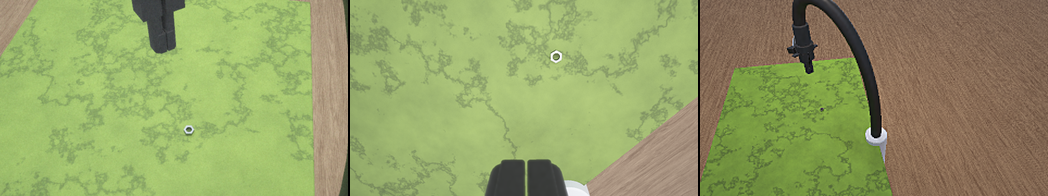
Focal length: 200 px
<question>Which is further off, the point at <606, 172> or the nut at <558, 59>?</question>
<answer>It would be the point at <606, 172>.</answer>
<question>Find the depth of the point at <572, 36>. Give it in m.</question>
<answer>Close to 0.289 m.</answer>
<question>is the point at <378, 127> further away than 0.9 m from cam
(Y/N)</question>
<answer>N</answer>
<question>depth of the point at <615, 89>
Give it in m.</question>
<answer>The depth is 0.316 m.</answer>
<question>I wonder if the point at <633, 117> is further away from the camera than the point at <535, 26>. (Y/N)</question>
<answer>Y</answer>
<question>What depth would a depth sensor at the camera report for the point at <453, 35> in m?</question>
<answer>It's roughly 0.296 m from the lens.</answer>
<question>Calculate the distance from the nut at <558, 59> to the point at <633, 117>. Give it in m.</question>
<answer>About 0.162 m.</answer>
